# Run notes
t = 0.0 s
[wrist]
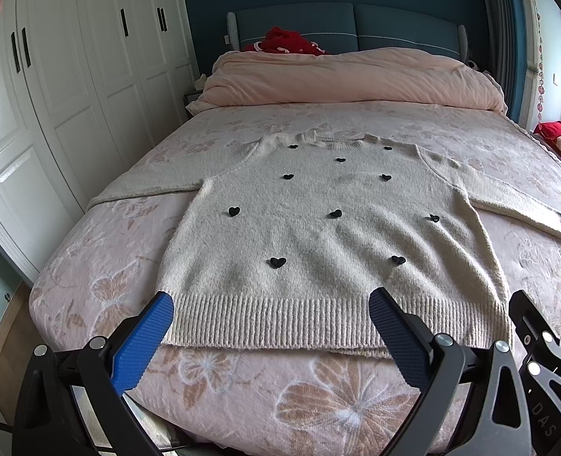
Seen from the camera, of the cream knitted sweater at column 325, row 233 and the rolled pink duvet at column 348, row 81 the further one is the rolled pink duvet.
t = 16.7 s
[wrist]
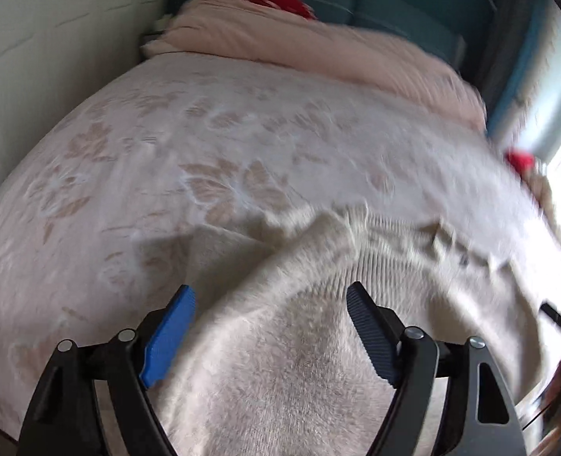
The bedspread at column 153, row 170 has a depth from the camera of 271 millimetres.
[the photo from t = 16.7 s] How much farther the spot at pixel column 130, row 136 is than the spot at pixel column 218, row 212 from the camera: 45 millimetres.
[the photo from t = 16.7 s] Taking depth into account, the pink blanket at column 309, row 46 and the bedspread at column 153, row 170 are 704 millimetres apart.
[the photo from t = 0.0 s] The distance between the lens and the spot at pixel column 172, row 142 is 697 millimetres.
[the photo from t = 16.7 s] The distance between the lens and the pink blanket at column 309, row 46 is 638 millimetres.
